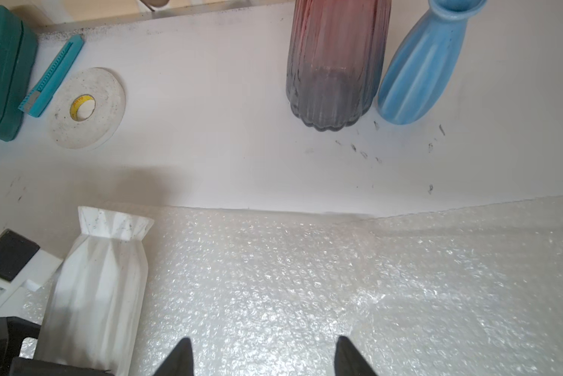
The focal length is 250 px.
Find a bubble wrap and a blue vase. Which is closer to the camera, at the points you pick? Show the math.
Bubble wrap: at (283, 300), depth ~ 27.4 cm
Blue vase: at (420, 65), depth ~ 21.9 cm
Compare the depths: 21.9 < 27.4
Closer: blue vase
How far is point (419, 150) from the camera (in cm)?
28.9
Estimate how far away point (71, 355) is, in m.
0.229
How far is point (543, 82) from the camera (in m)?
0.285
